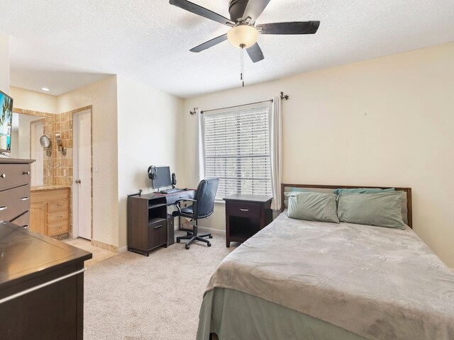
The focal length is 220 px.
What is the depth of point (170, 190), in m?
3.69
